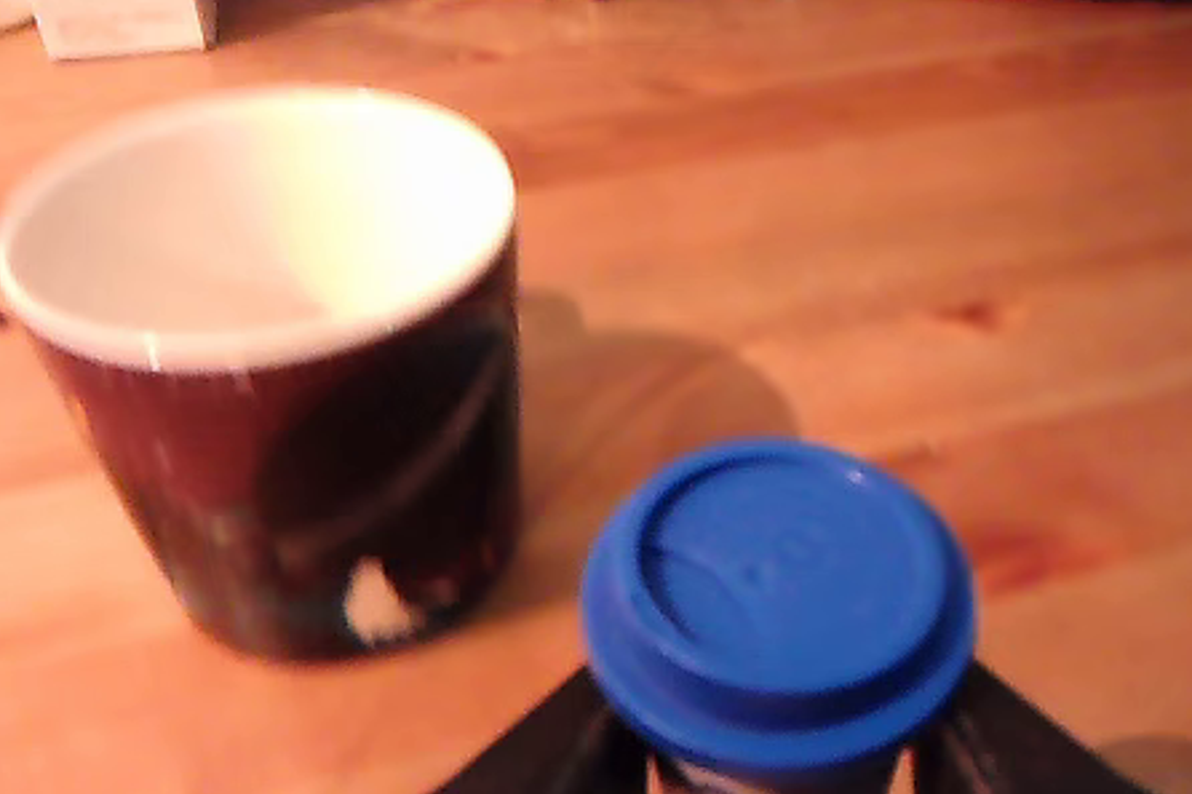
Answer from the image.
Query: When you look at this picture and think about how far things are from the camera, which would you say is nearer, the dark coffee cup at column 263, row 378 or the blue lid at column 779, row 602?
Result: The blue lid.
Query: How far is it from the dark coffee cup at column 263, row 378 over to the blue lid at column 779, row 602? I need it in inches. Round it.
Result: 4in.
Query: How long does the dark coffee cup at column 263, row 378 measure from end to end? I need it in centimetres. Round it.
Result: 11cm.
